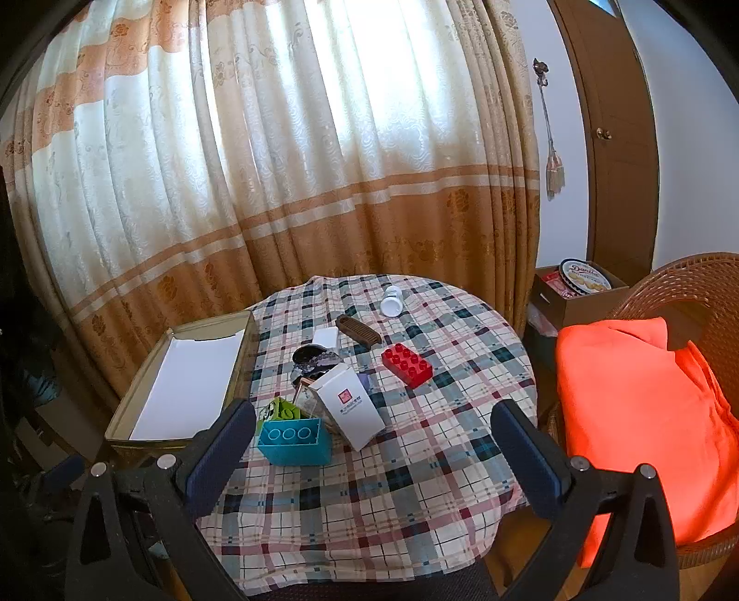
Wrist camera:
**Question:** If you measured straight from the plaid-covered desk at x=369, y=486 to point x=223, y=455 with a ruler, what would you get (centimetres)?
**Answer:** ~18 cm

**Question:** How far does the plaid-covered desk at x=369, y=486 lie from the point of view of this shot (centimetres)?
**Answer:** Depth: 22 cm.

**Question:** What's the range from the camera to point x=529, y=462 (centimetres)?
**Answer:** 7 cm or so.

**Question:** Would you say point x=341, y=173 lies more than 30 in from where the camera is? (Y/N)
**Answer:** N

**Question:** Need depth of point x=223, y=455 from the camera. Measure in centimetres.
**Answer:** Roughly 8 cm.

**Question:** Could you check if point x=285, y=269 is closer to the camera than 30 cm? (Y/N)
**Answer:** N

